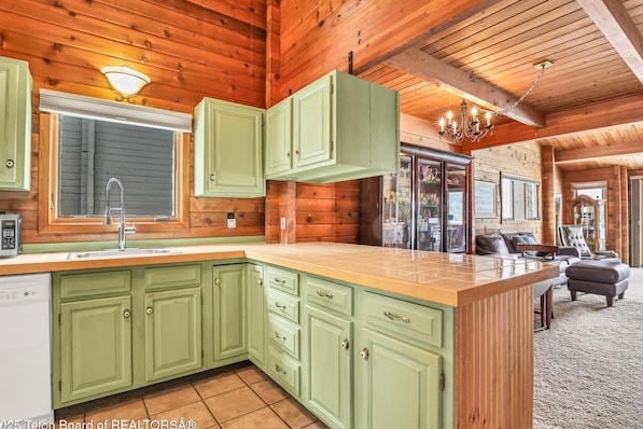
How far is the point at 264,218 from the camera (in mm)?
3319

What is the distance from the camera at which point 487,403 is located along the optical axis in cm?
131

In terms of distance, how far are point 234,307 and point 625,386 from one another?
110 inches

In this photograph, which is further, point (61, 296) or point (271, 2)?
point (271, 2)

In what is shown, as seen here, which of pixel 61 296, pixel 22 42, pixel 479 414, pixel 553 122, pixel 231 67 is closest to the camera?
pixel 479 414

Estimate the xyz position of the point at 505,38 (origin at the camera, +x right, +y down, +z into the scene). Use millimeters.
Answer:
(1612, -1540, 2942)

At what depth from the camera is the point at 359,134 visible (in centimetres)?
234

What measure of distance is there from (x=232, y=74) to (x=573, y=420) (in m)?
3.60

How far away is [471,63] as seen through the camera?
135 inches

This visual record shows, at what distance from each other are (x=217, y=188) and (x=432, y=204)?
2.64 meters

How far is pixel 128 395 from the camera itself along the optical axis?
2.21m

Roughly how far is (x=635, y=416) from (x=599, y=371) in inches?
25.2

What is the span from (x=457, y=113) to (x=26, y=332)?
5.15 m

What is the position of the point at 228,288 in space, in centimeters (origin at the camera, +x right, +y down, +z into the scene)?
(-68, 54, 249)

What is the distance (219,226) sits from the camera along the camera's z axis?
3.08 metres

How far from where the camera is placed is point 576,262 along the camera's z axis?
4934mm

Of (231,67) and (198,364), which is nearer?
(198,364)

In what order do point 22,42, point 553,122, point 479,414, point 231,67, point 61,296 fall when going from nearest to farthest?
point 479,414 → point 61,296 → point 22,42 → point 231,67 → point 553,122

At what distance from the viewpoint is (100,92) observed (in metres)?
2.61

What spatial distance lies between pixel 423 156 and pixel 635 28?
79.5 inches

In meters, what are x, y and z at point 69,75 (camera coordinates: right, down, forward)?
(-1.85, -1.01, 2.50)

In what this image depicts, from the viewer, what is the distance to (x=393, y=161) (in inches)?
98.6

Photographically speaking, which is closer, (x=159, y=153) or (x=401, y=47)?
(x=401, y=47)
